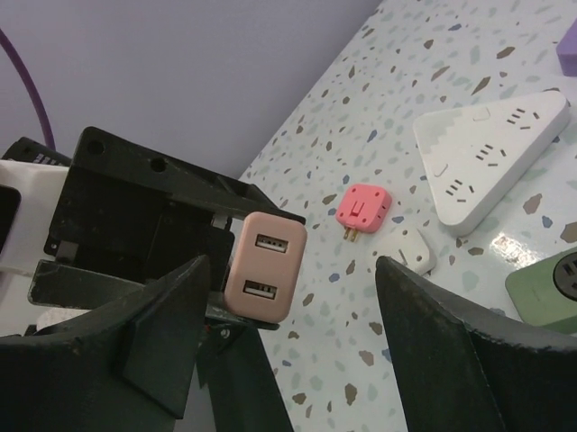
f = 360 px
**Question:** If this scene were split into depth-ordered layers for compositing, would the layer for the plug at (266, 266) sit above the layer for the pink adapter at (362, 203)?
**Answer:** yes

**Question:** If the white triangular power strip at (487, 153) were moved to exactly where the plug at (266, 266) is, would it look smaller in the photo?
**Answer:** no

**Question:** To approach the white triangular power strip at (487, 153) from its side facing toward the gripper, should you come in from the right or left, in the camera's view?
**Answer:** left

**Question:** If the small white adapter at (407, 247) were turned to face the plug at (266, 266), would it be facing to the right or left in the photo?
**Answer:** left

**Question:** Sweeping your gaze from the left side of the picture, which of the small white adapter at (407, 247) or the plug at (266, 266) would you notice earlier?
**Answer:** the plug

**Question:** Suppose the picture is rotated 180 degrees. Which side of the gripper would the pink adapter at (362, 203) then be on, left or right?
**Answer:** left

